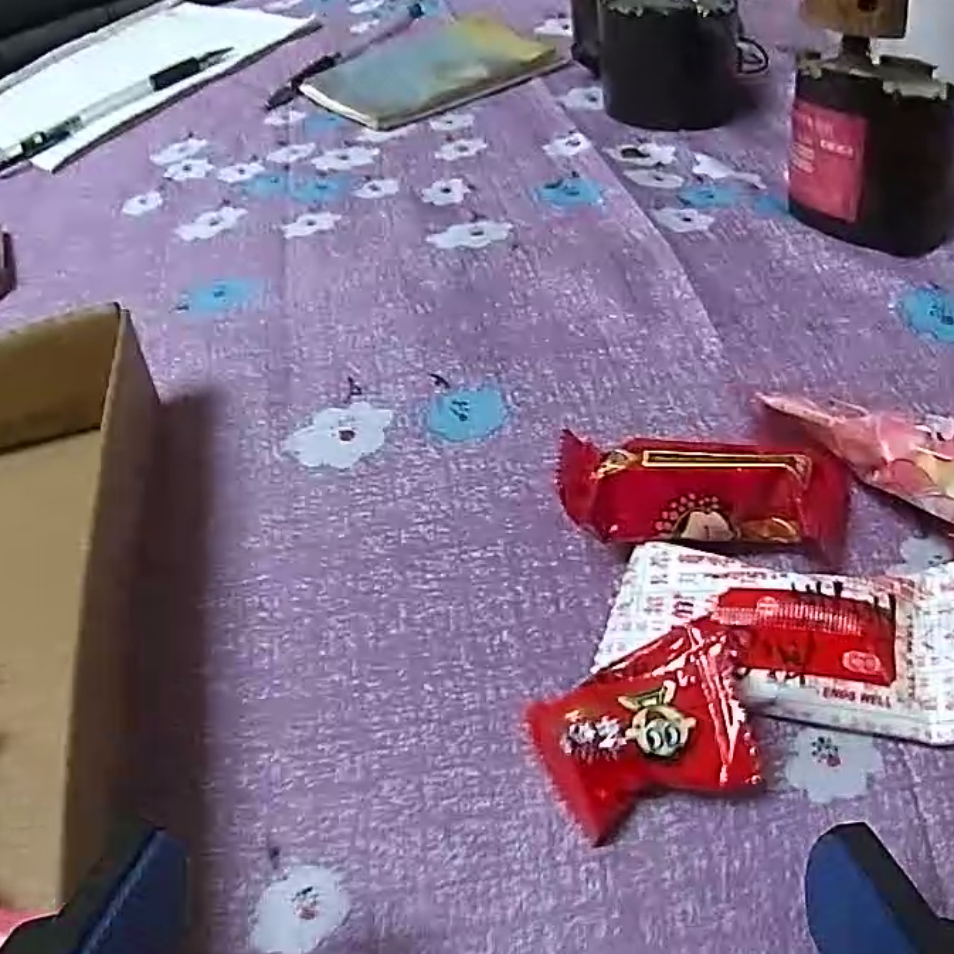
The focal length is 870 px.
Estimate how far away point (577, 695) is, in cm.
15.8
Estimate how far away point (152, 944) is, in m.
0.098
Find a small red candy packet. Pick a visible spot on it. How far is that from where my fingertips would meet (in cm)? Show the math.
Where the fingertips would meet: at (494, 813), depth ≈ 13.1 cm
Small red candy packet: at (654, 720), depth ≈ 15.4 cm
Ahead = object depth - fingertip depth = 15.4 - 13.1 = 2.3 cm
Right of the fingertips ≈ 2.9 cm
Down from the fingertips ≈ -1.1 cm
Distance = √(ahead² + right² + down²) = √(2.3² + 2.9² + (-1.1)²) = 3.9 cm
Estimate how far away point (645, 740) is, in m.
0.153
